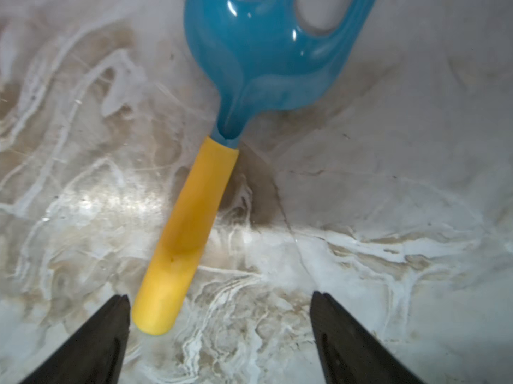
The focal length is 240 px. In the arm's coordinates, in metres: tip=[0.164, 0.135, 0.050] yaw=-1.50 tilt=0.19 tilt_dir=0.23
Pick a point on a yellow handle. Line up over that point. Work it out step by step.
Yellow handle: pixel (185, 240)
Going straight down, the gripper lands at: (225, 244)
Gap right in the picture ≈ -0.018 m
Gap up in the picture ≈ 0.016 m
Picture right, in the arm's axes = (cos(yaw), sin(yaw)) = (cos(-1.50), sin(-1.50)) = (0.071, -0.997)
Picture up, in the arm's axes = (-sin(yaw), cos(yaw)) = (0.997, 0.071)
Move = gap right × picture right + gap up × picture up = -0.018 × (0.071, -0.997) + 0.016 × (0.997, 0.071) = (0.015, 0.019) m
New position = tip + move = (0.164, 0.135) + (0.015, 0.019) = (0.179, 0.154) m
Distance to move = √(0.015² + 0.019²) = 0.024 m
Already lined up (within 0.02 m)? 0.024 ≥ 0.02, so no
